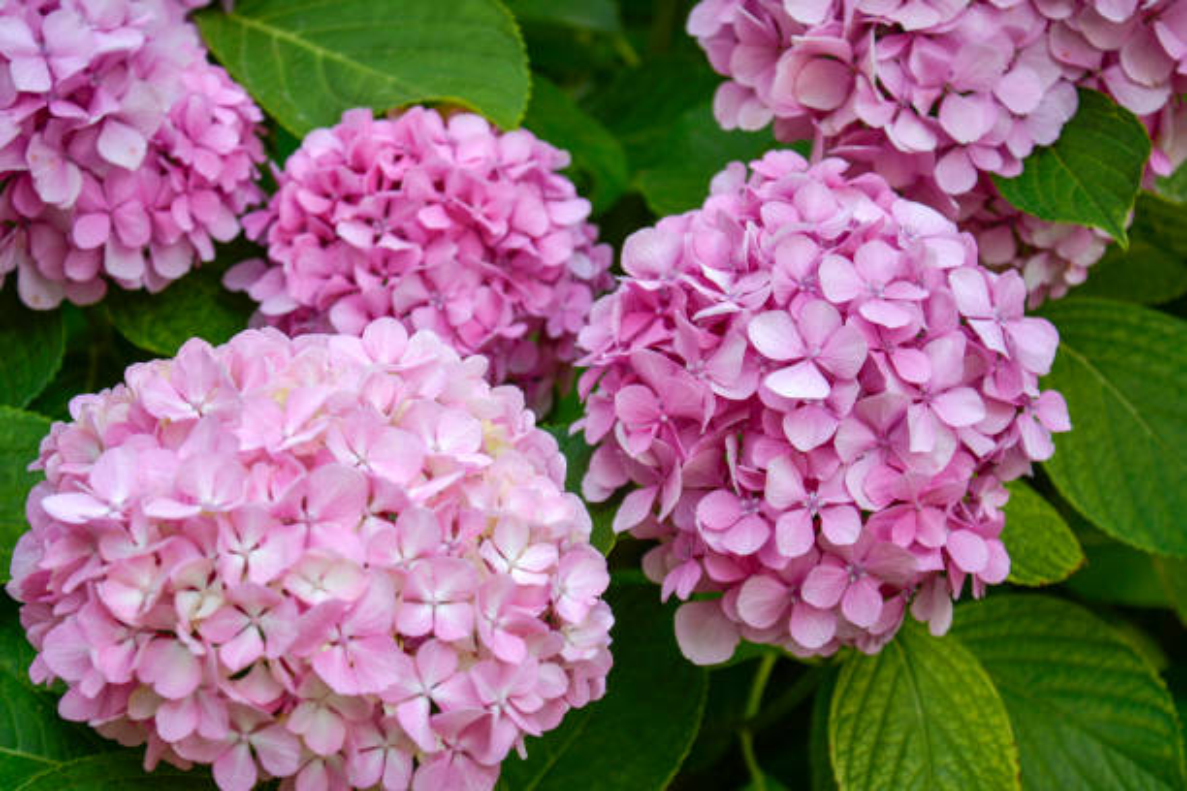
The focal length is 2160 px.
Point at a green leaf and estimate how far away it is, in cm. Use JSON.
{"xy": [1085, 169], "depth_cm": 71.8}
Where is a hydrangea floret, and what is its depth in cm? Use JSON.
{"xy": [815, 408], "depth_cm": 62.5}
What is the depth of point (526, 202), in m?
0.725
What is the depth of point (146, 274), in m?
0.737
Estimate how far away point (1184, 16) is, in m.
0.708
